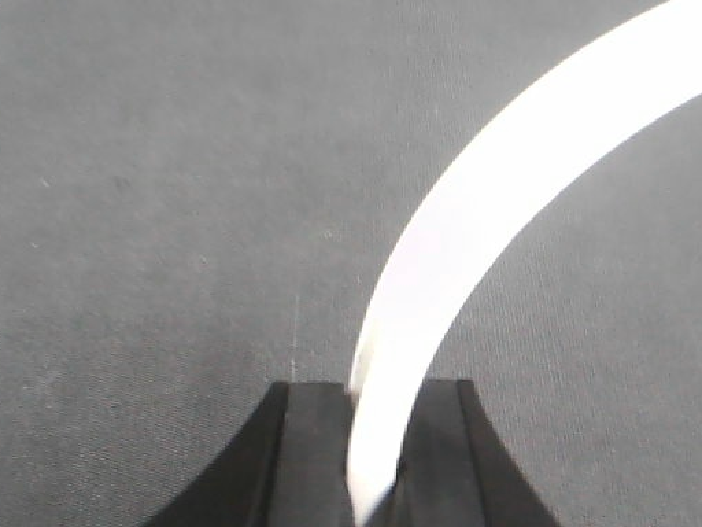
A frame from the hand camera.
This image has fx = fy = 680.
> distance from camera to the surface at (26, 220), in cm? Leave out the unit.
41.1
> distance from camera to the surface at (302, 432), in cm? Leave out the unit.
9.7
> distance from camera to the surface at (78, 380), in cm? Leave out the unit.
35.7
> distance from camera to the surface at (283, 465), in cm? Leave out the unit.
9.1
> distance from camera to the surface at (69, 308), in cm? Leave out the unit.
37.9
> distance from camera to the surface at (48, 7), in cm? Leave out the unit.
51.8
